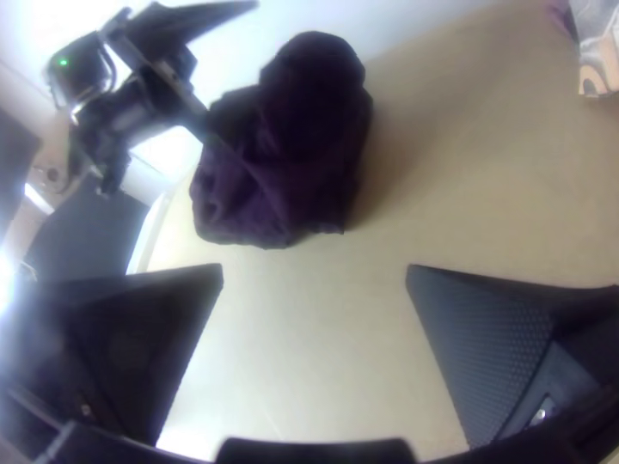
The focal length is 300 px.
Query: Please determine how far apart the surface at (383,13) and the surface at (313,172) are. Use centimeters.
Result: 38.7 cm.
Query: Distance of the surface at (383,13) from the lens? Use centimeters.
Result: 41.4 cm.
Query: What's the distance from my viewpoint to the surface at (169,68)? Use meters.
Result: 0.171 m.
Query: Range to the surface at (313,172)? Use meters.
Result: 0.275 m.
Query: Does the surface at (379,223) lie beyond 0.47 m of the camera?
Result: Nope.
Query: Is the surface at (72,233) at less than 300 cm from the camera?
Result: Yep.
